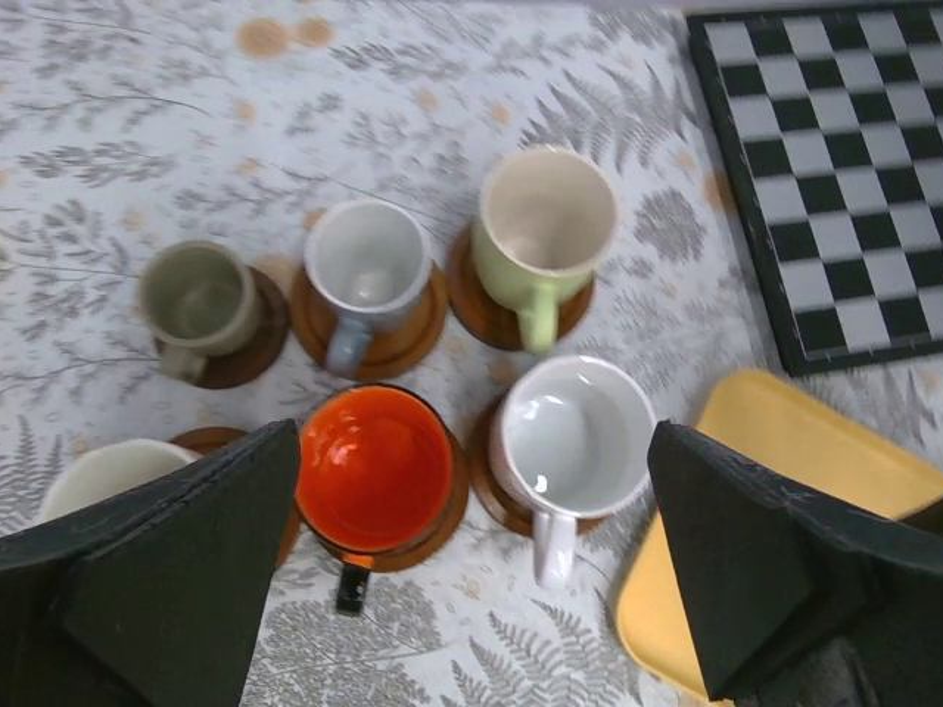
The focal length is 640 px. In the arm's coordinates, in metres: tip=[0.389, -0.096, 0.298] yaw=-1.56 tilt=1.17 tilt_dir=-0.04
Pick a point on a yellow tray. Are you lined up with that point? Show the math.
Yellow tray: pixel (763, 419)
Going straight down, the gripper lands at: (433, 500)
Error right in the picture: about 0.243 m
Error up in the picture: about 0.067 m
Picture right, in the arm's axes = (cos(yaw), sin(yaw)) = (cos(-1.56), sin(-1.56)) = (0.011, -1.000)
Picture up, in the arm's axes = (-sin(yaw), cos(yaw)) = (1.000, 0.011)
Move = error right * picture right + error up * picture up = 0.243 * (0.011, -1.000) + 0.067 * (1.000, 0.011) = (0.070, -0.242) m
Target = tip + move = (0.389, -0.096) + (0.070, -0.242) = (0.459, -0.338) m
Distance to move = sqrt(0.070^2 + (-0.242)^2) = 0.252 m
Lined up (within 0.02 m)? 0.252 >= 0.02, so no
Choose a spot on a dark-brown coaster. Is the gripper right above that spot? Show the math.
Dark-brown coaster: pixel (486, 317)
Going straight down, the gripper lands at: (433, 500)
Error right in the picture: about 0.037 m
Error up in the picture: about 0.132 m
Picture right, in the arm's axes = (cos(yaw), sin(yaw)) = (cos(-1.56), sin(-1.56)) = (0.011, -1.000)
Picture up, in the arm's axes = (-sin(yaw), cos(yaw)) = (1.000, 0.011)
Move = error right * picture right + error up * picture up = 0.037 * (0.011, -1.000) + 0.132 * (1.000, 0.011) = (0.132, -0.036) m
Target = tip + move = (0.389, -0.096) + (0.132, -0.036) = (0.521, -0.132) m
Distance to move = sqrt(0.132^2 + (-0.036)^2) = 0.137 m
Lined up (within 0.02 m)? 0.137 >= 0.02, so no
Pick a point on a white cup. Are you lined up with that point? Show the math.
White cup: pixel (573, 423)
Going straight down, the gripper lands at: (433, 500)
Error right in the picture: about 0.100 m
Error up in the picture: about 0.060 m
Picture right, in the arm's axes = (cos(yaw), sin(yaw)) = (cos(-1.56), sin(-1.56)) = (0.011, -1.000)
Picture up, in the arm's axes = (-sin(yaw), cos(yaw)) = (1.000, 0.011)
Move = error right * picture right + error up * picture up = 0.100 * (0.011, -1.000) + 0.060 * (1.000, 0.011) = (0.061, -0.099) m
Target = tip + move = (0.389, -0.096) + (0.061, -0.099) = (0.450, -0.195) m
Distance to move = sqrt(0.061^2 + (-0.099)^2) = 0.116 m
Lined up (within 0.02 m)? 0.116 >= 0.02, so no
